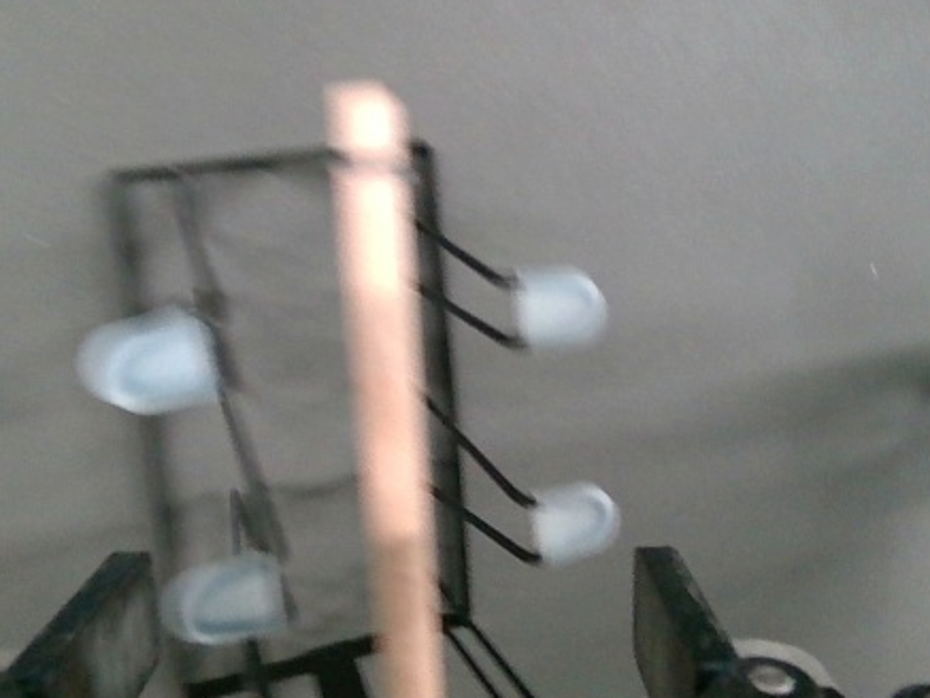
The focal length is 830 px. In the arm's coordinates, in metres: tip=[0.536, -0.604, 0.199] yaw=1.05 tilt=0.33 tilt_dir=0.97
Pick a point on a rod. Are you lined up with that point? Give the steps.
Rod: at (386, 409)
Going straight down, the gripper lands at: (273, 388)
Offset right in the image ≈ 0.016 m
Offset up in the image ≈ 0.022 m (as if seen from straight overhead; perspective puts the point's pixel below the landing spot)
Image right, in the arm's axes = (cos(yaw), sin(yaw)) = (cos(1.05), sin(1.05)) = (0.498, 0.867)
Image up, in the arm's axes = (-sin(yaw), cos(yaw)) = (-0.867, 0.498)
Move = offset right × image right + offset up × image up = 0.016 × (0.498, 0.867) + 0.022 × (-0.867, 0.498) = (-0.011, 0.025) m
Goal = tip + move = (0.536, -0.604) + (-0.011, 0.025) = (0.525, -0.579) m
Distance to move = √((-0.011)² + 0.025²) = 0.027 m
Lined up (within 0.02 m)? 0.027 ≥ 0.02, so no
